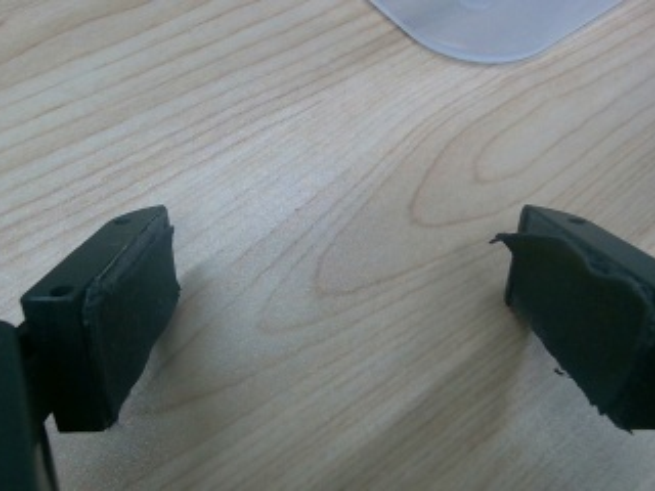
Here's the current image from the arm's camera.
Of the two, the box at x=494, y=23 and point x=328, y=432, the one nearest the camera is point x=328, y=432.
Relative to the camera, point x=604, y=189 sits at a depth of 12.2 centimetres.
In this image, the depth of point x=1, y=35 is roughly 13.6 centimetres.
